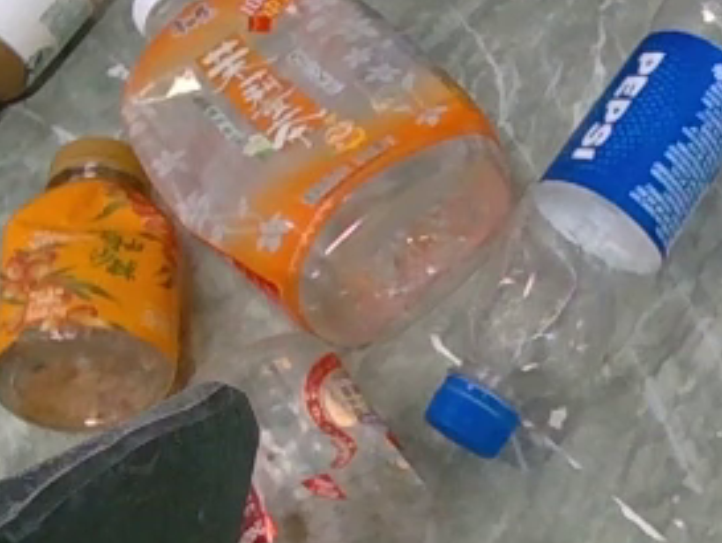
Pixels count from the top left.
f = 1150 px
is the point at (442,112) closer than 0.21 meters to the camera
Return a boolean. false
Assess if the point at (495,528) is at a larger distance from the camera than the point at (654,3). Return a boolean. false
From the point at (654,3), how far is the point at (91,493)? I need it in m. Just the number. 0.446
Give the 3D distance separating the point at (495,528) and the point at (466,35). I need it in m. Just the number. 0.234
Please compare the point at (466,35) and the point at (670,86) and say which is nearer to the camera. point at (670,86)
Quick one: depth of the point at (91,493)? I need it in m. Just the number. 0.114
Need depth of the point at (241,478) from the camera. I need it in m. Just the number. 0.154
